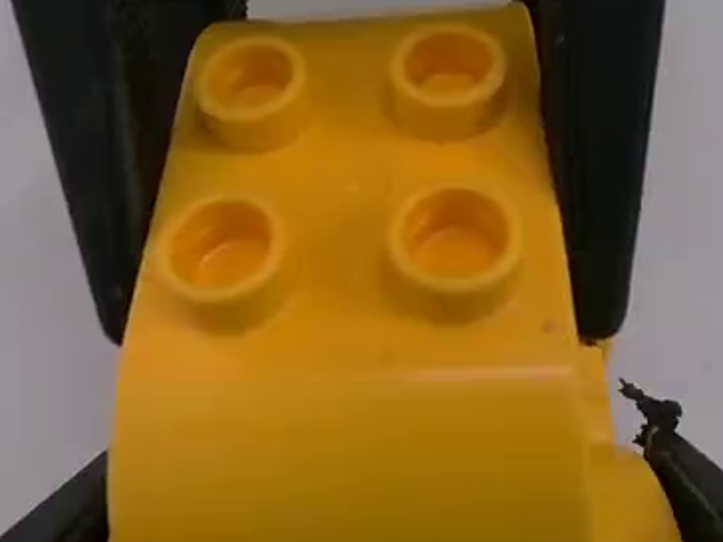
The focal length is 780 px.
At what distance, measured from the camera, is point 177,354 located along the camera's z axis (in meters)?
0.06

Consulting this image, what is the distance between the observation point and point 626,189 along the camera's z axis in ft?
0.20

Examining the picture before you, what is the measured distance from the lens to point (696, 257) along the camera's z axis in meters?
0.13

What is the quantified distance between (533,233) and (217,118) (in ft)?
0.10

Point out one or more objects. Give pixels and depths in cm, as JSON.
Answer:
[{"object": "yellow taxi", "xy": [342, 491], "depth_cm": 5.9}]

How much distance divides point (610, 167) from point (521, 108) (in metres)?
0.01

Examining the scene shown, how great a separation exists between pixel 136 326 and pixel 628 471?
0.05 meters

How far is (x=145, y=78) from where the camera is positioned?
0.07m

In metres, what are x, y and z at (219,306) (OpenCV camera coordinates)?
(-0.011, 0.003, 0.061)

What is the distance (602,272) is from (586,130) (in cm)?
1.3

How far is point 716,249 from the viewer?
12.8cm

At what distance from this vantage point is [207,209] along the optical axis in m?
0.07

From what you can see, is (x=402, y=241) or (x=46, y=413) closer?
(x=402, y=241)

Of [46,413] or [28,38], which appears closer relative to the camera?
[28,38]

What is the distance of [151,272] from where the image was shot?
0.214ft

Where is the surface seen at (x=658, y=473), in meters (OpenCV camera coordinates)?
(0.032, 0.022, 0.085)

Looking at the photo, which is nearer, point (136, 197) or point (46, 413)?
point (136, 197)

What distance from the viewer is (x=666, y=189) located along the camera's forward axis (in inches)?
5.31
